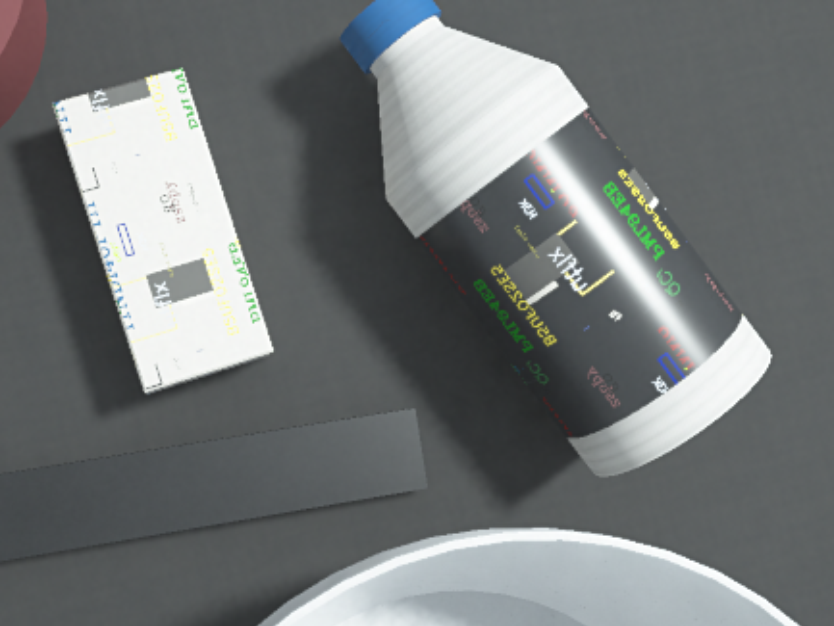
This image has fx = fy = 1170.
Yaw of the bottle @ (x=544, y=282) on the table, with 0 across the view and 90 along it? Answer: 52°
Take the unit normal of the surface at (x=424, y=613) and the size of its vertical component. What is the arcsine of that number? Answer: 90°
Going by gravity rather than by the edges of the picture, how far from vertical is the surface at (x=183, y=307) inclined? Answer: 90°
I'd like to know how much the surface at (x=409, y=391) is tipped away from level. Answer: 0°
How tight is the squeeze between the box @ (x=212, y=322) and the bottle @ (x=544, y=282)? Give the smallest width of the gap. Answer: 4.8 centimeters
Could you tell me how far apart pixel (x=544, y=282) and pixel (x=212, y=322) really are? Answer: 10.0 centimeters
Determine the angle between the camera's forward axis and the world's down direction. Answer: 12°
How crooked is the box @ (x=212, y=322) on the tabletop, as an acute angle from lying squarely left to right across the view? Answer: 72°
